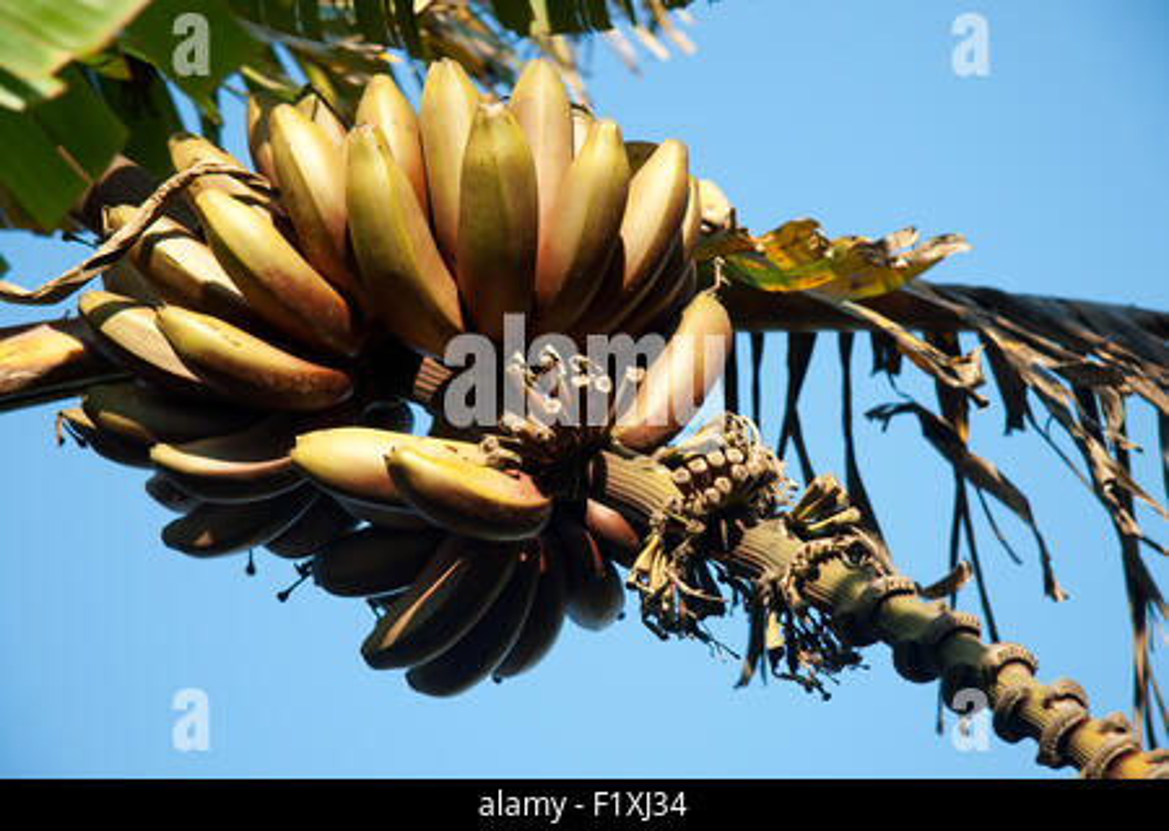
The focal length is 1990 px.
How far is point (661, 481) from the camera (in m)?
1.161
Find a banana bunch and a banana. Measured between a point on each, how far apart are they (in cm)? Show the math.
Banana bunch: at (380, 289), depth ~ 120.3 cm
Banana: at (497, 222), depth ~ 118.6 cm
Difference across the image ~ 8.1 cm
Depth difference = 120.3 - 118.6 = 1.7 cm
Straight-line distance = sqrt(difference across the image**2 + depth difference**2) = sqrt(8.1**2 + 1.7**2) = 8.3 cm
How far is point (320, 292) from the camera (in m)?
1.223
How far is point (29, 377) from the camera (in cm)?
124.8
